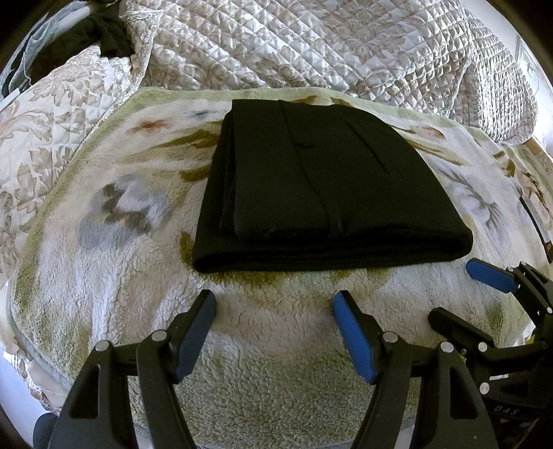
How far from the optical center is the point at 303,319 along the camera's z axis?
0.109 m

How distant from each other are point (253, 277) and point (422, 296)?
115mm

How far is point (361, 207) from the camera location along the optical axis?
4.54 inches

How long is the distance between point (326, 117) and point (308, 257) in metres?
0.148

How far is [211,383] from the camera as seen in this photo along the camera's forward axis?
86mm

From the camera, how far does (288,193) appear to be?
121 millimetres

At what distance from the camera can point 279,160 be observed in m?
0.142

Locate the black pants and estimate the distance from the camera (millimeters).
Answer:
[321,193], 121 millimeters

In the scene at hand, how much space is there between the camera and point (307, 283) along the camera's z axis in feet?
0.402

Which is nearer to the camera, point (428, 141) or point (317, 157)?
point (317, 157)

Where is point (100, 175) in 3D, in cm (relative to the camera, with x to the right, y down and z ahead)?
(-18.7, -6.6, 16.6)

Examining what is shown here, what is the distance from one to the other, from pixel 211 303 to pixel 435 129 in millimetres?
482

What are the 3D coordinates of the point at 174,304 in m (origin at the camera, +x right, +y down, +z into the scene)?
(-0.058, 0.039, 0.110)

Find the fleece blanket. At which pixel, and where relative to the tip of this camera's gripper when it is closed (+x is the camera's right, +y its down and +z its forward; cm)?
(104, 276), offset (-11.6, -0.8, -2.1)

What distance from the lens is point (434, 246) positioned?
121 millimetres

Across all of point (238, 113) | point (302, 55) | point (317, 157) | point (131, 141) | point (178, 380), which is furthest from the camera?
point (302, 55)

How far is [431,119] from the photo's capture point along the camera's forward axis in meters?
0.330

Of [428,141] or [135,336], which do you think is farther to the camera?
[428,141]

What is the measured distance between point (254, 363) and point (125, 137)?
291 mm
